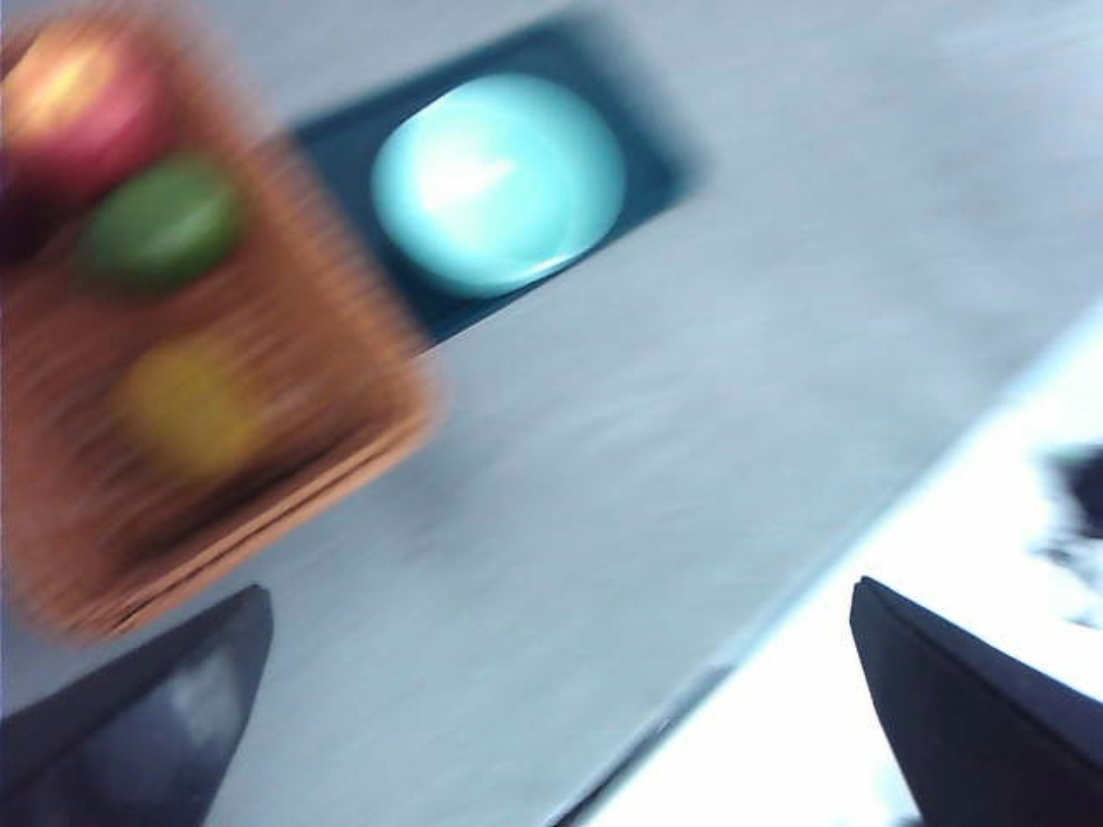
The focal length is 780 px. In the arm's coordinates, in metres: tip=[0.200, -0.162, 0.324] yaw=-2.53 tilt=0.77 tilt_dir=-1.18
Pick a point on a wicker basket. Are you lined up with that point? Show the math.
Wicker basket: at (112, 543)
Where the gripper would land if it went straight down: (443, 699)
Error right in the image ~ -0.165 m
Error up in the image ~ 0.070 m
Image right, in the arm's axes = (cos(yaw), sin(yaw)) = (cos(-2.53), sin(-2.53)) = (-0.819, -0.574)
Image up, in the arm's axes = (-sin(yaw), cos(yaw)) = (0.574, -0.819)
Move = error right * image right + error up * image up = -0.165 * (-0.819, -0.574) + 0.070 * (0.574, -0.819) = (0.175, 0.037) m
Target = tip + move = (0.200, -0.162) + (0.175, 0.037) = (0.375, -0.125) m
Length of the move = sqrt(0.175**2 + 0.037**2) = 0.179 m
Lined up (within 0.02 m)? 0.179 >= 0.02, so no
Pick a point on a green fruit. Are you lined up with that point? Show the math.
Green fruit: at (174, 219)
Where the gripper would land if it went straight down: (443, 699)
Error right in the image ~ -0.150 m
Error up in the image ~ 0.221 m
Image right, in the arm's axes = (cos(yaw), sin(yaw)) = (cos(-2.53), sin(-2.53)) = (-0.819, -0.574)
Image up, in the arm's axes = (-sin(yaw), cos(yaw)) = (0.574, -0.819)
Move = error right * image right + error up * image up = -0.150 * (-0.819, -0.574) + 0.221 * (0.574, -0.819) = (0.250, -0.095) m
Target = tip + move = (0.200, -0.162) + (0.250, -0.095) = (0.450, -0.257) m
Length of the move = sqrt(0.250**2 + (-0.095)**2) = 0.267 m
Lined up (within 0.02 m)? 0.267 >= 0.02, so no
